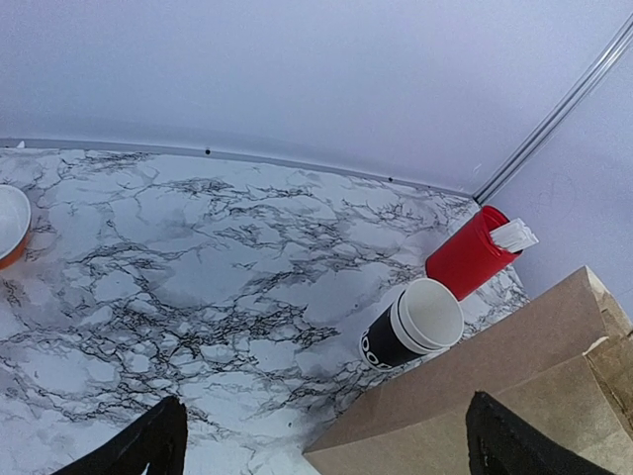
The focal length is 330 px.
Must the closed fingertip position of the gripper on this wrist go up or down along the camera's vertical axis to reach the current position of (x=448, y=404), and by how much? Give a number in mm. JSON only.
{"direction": "down", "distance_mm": 48}

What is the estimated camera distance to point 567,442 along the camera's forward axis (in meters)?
0.120

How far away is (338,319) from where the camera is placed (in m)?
0.451

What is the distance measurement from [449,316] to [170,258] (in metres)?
0.352

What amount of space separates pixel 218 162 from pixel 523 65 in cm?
65.0

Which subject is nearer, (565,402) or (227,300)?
(565,402)

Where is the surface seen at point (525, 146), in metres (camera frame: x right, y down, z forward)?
(0.551, -0.263, 0.766)

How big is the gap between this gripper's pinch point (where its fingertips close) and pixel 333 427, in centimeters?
29.1

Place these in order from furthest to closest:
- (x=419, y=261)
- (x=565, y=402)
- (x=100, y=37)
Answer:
(x=419, y=261) → (x=100, y=37) → (x=565, y=402)

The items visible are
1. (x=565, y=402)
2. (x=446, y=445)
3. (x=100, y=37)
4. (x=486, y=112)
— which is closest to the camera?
(x=565, y=402)

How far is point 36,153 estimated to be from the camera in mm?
380

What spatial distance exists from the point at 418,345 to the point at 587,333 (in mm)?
224

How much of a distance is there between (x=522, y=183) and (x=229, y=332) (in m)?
0.834

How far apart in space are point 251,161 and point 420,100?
0.344m

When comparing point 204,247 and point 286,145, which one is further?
point 286,145

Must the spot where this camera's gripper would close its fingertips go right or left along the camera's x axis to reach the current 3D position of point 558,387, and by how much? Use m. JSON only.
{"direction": "right", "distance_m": 0.113}

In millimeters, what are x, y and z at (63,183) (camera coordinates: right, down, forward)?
(-375, -88, 379)

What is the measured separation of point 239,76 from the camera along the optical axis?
46.5 cm

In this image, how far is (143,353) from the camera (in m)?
0.315

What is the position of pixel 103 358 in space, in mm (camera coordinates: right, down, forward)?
(-233, 122, 289)

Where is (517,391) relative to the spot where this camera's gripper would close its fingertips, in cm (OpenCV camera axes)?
(10.0, 2.3, 4.8)

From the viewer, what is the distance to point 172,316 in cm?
35.5

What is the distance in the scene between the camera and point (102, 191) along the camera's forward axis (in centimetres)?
40.2

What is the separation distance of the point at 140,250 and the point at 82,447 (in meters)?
0.247

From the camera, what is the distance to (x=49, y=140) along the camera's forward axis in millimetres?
415

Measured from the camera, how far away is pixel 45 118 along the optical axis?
38.9cm

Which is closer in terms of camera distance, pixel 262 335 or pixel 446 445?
pixel 446 445
